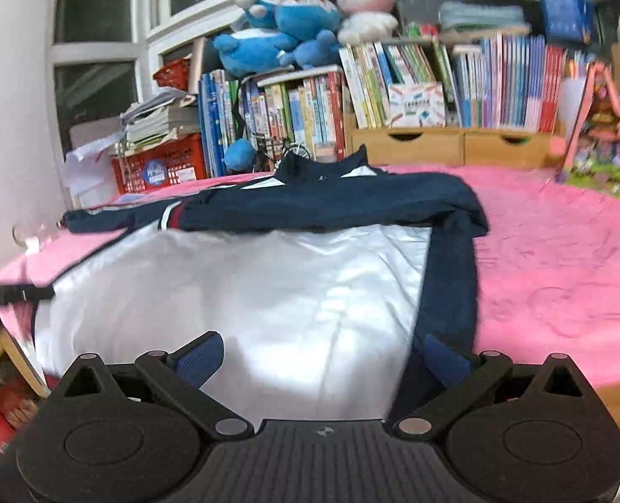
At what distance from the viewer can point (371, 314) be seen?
0.17 metres

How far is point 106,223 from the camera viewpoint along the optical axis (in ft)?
1.71

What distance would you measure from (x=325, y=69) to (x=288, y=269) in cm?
54.3

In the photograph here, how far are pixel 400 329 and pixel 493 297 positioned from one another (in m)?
0.08

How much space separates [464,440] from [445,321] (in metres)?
0.12

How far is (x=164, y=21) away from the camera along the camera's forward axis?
0.81 m

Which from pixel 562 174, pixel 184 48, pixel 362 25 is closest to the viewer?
pixel 562 174

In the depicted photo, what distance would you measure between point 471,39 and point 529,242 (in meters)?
0.53

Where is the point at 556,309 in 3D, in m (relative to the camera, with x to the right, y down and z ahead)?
(0.160, 0.037, 0.156)

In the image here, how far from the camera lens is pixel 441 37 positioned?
1.697 feet

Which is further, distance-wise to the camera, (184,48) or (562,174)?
(184,48)

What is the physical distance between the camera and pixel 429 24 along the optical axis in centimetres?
59.5

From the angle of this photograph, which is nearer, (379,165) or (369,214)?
(369,214)

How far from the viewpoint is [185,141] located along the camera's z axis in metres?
0.71

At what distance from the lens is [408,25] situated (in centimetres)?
58.5

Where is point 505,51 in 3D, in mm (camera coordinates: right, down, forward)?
(403, -429, 466)

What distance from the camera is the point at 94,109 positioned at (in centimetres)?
73.6
